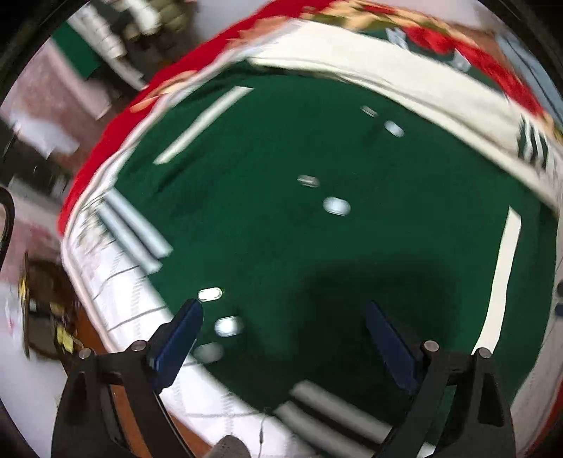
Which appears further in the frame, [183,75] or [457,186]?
[183,75]

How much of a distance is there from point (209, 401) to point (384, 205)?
0.226m

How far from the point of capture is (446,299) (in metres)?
0.128

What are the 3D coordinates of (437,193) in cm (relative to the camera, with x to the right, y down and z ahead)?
(13.7, -4.1, 15.2)

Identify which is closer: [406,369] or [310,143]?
[406,369]

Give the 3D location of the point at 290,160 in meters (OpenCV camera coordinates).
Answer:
(0.007, -0.075, 0.194)

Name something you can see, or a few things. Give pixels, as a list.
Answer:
- red floral blanket (457, 46)
- green varsity jacket (299, 218)

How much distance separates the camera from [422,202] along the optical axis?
15.4 cm

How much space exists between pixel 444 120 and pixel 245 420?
1.247ft

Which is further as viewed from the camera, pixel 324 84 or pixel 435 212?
pixel 324 84

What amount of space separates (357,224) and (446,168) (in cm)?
11.6

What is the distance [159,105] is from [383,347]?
18.53 inches

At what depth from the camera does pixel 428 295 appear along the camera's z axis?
0.438 feet

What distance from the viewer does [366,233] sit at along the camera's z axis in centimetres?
15.8

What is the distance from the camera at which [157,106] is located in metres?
0.299

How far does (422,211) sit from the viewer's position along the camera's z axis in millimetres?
151

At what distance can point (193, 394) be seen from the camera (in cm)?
14.6

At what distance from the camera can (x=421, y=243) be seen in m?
0.145
